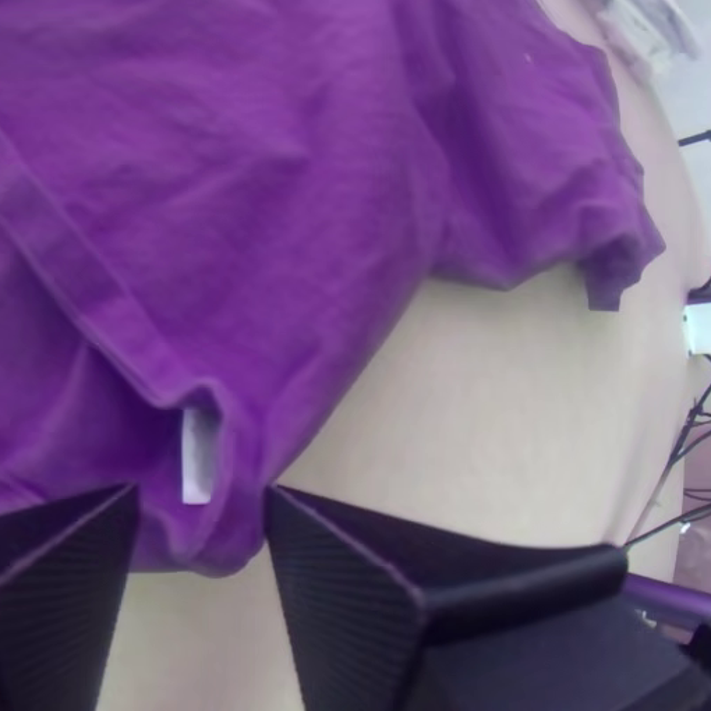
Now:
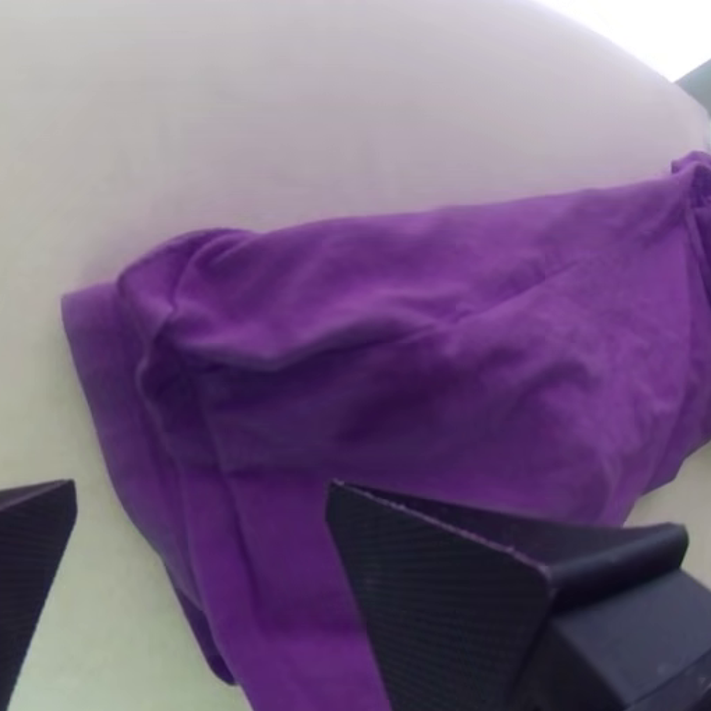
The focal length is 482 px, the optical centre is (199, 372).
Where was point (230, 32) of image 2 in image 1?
out of view
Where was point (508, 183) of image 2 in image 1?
out of view
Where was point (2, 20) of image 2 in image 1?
out of view
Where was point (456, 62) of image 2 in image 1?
out of view
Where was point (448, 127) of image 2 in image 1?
out of view
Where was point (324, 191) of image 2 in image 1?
out of view
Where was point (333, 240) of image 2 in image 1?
out of view
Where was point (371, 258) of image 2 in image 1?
out of view
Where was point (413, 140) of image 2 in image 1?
out of view
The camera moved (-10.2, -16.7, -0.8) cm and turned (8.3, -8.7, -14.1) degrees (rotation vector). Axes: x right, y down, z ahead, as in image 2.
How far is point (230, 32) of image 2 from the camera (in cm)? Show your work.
In image 1: out of view, so can't triangulate
Depth ≈ 17.9 cm
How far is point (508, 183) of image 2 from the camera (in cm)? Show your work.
In image 1: out of view, so can't triangulate
Depth ≈ 19.5 cm
